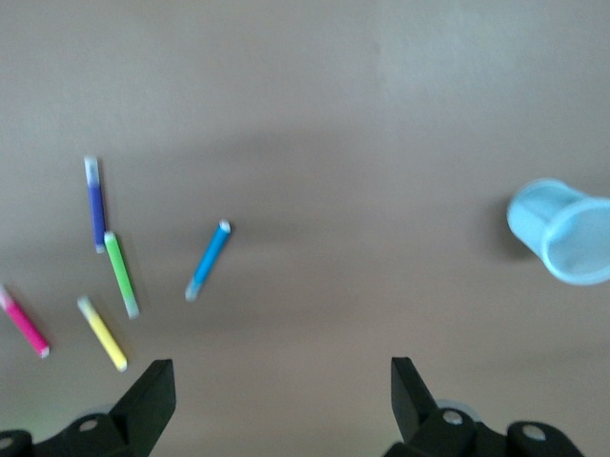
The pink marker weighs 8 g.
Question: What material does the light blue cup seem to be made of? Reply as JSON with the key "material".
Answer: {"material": "plastic"}

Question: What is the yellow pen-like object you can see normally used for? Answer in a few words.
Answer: Drawing or coloring

Question: how far from the blue marker at pixel (207, 259) are the gripper tips right now
Answer in m. A rough figure will do.
Answer: From the fingertips, the distance to the blue marker at pixel (207, 259) comes to 0.38 m.

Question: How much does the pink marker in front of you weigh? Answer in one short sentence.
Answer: The pink marker weighs 8 g.

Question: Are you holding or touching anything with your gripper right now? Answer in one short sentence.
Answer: No, my gripper is open and isn't holding or touching any of the objects.

